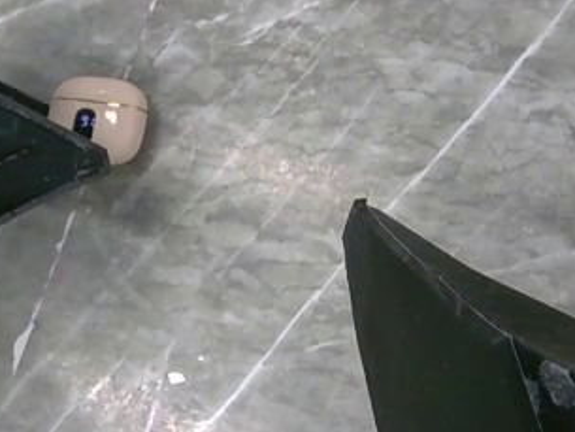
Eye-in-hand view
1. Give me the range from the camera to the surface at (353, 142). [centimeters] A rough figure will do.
36 centimeters
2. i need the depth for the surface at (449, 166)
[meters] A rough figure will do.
0.35 meters
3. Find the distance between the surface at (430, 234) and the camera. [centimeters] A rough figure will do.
34 centimeters
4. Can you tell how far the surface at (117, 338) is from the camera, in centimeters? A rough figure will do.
37 centimeters
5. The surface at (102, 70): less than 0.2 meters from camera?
nope
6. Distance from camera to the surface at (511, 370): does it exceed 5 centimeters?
yep
